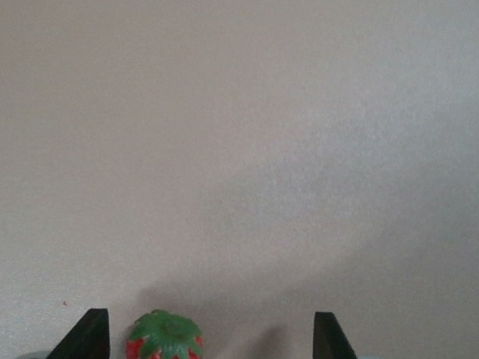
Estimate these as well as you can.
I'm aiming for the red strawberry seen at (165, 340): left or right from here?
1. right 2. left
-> 2. left
